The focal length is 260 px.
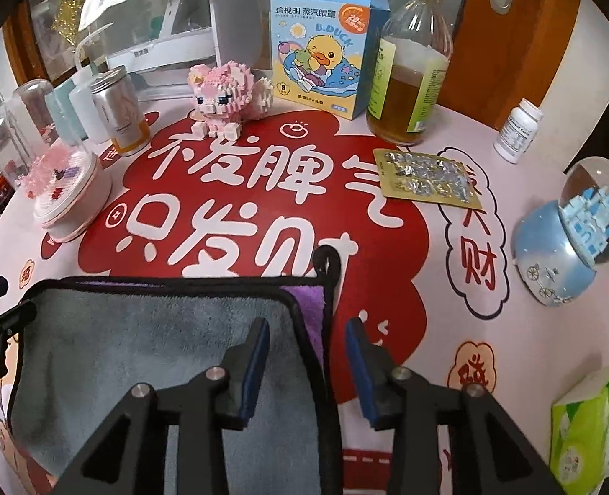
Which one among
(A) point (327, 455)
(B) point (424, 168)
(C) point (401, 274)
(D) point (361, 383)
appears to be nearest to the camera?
(D) point (361, 383)

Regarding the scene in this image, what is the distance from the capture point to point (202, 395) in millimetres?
65

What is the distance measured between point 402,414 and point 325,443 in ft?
0.27

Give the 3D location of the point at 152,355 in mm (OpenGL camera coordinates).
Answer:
(-103, -72, -139)

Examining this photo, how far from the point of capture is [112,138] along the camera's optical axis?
22.8 centimetres

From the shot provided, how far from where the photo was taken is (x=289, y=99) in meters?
0.31

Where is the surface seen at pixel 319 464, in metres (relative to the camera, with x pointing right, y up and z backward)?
(0.008, -0.119, -0.103)

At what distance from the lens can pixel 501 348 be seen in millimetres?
153

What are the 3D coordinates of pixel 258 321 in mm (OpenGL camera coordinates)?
(-22, -36, -119)

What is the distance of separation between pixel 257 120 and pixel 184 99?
16.1 centimetres

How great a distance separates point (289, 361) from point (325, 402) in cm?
3.2

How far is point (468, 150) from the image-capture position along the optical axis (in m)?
0.28

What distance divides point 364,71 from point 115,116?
28.8cm

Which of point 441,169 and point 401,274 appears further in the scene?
point 441,169

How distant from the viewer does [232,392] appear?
7.1 centimetres

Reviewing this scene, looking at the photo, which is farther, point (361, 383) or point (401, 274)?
point (401, 274)

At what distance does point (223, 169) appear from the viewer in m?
0.24

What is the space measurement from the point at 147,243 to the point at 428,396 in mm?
224

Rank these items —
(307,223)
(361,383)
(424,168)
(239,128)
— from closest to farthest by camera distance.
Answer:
(361,383) → (307,223) → (424,168) → (239,128)

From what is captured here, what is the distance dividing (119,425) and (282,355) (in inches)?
4.01

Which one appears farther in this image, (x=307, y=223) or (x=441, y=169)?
(x=441, y=169)

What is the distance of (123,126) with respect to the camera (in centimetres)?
22.2

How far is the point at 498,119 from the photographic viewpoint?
1.059ft
